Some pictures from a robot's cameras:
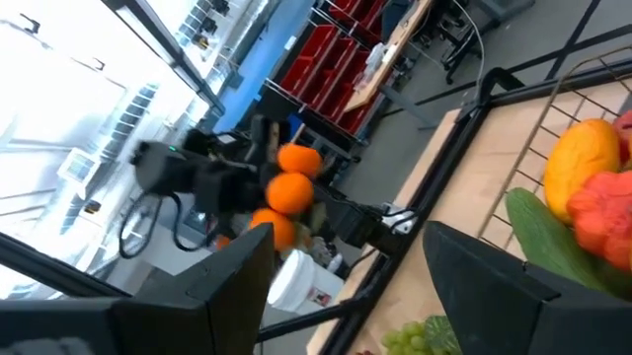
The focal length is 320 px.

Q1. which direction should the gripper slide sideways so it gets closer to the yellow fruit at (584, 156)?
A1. right

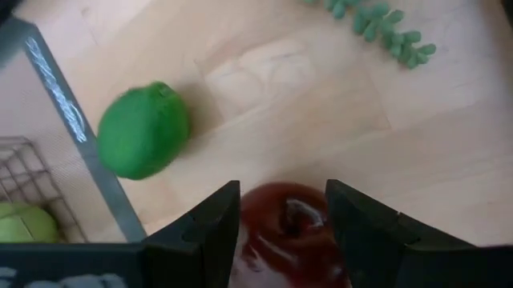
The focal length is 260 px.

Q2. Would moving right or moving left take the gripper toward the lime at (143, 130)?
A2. left

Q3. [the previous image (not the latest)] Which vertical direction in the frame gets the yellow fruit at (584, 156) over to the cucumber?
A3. down

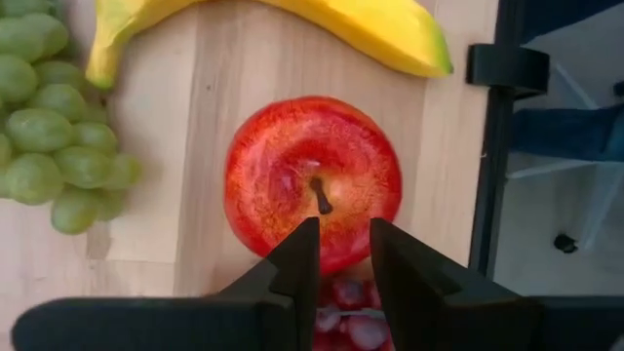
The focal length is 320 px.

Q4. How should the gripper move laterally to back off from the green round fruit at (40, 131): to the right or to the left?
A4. right

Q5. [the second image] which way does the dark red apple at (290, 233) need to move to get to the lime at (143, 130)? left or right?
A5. left

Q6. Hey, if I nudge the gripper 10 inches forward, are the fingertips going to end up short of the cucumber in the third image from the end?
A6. nope

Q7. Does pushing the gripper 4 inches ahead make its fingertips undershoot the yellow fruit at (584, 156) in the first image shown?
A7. yep

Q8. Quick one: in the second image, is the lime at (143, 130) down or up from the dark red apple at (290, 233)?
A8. up

